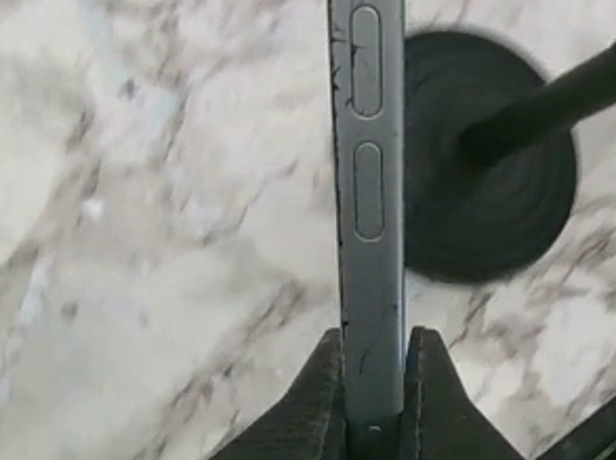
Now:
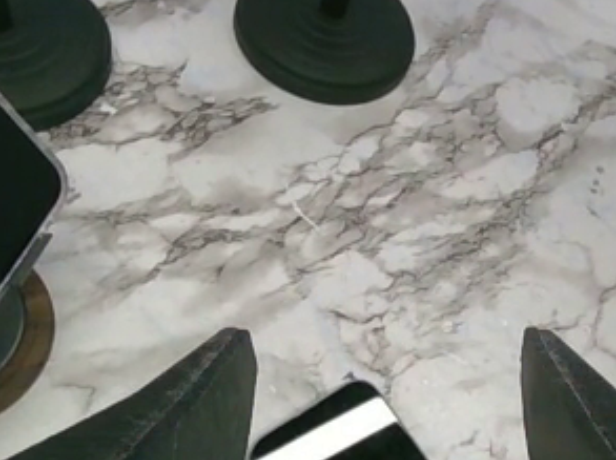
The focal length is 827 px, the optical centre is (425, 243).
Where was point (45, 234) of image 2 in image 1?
out of view
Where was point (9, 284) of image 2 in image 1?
out of view
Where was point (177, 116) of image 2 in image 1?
out of view
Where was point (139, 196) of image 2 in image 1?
out of view
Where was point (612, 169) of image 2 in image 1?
out of view
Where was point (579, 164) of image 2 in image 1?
out of view
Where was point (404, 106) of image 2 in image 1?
out of view
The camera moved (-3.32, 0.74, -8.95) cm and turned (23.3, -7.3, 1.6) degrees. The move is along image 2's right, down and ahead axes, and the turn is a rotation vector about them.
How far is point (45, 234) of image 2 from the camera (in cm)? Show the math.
Match in image 1: out of view, so can't triangulate
Depth ≈ 32.6 cm
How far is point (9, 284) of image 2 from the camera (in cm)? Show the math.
Match in image 1: out of view, so can't triangulate
Depth ≈ 31.4 cm
